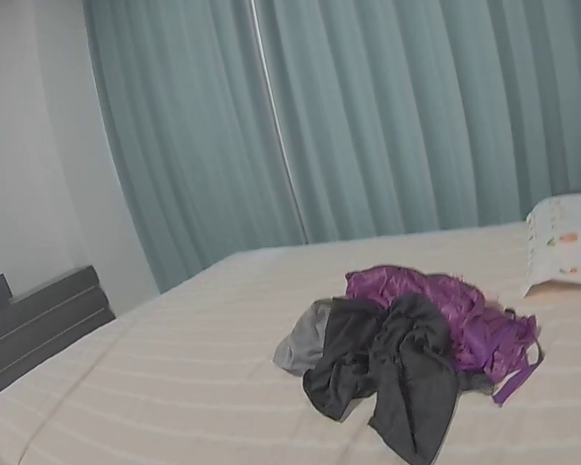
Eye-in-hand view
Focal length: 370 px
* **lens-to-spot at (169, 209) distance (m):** 2.80
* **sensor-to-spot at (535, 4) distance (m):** 1.25
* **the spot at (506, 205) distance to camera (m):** 1.53
